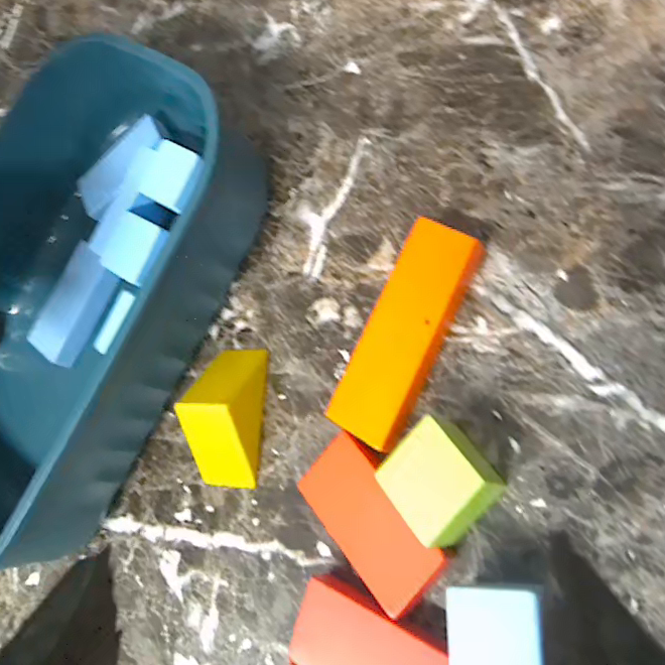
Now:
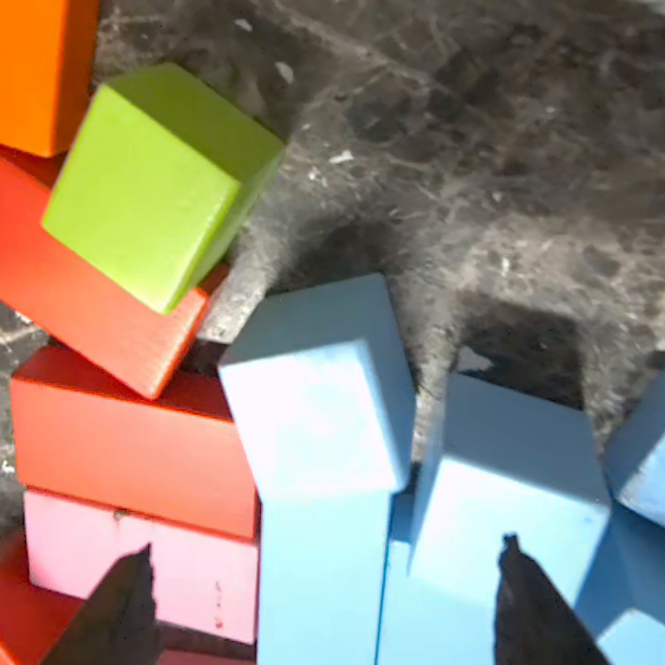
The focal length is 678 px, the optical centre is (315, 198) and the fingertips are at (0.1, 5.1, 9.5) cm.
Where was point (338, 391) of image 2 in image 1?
[521, 652]
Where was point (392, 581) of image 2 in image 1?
out of view
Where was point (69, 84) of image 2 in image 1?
[400, 418]
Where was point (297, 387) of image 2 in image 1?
[497, 637]
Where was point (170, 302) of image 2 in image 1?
[431, 548]
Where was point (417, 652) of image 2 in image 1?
out of view
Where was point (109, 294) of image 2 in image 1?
[399, 533]
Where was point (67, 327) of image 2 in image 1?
[357, 555]
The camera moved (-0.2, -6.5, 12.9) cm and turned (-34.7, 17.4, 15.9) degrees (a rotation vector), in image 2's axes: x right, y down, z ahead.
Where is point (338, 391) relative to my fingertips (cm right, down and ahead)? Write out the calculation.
In image 1: (521, 652)
Lens distortion: small, but non-square pixels can throw off triangulation
Depth by eye: about 12.3 cm
Right of the camera: about 0.4 cm
Down from the camera: about 3.2 cm
Offset = (right, down, depth) - fingertips = (0.4, 3.2, 12.3) - (0.1, 5.1, 9.5) = (0.3, -1.9, 2.8) cm
Would the fingertips close on that exact spot? no
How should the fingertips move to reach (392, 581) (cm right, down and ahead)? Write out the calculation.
In image 1: out of view, so can't triangulate
Depth by eye: about 15.1 cm
Right of the camera: about 1.7 cm
Down from the camera: about 7.9 cm
Offset = (right, down, depth) - fingertips = (1.7, 7.9, 15.1) - (0.1, 5.1, 9.5) = (1.6, 2.8, 5.6) cm
Would the fingertips close on that exact spot? no
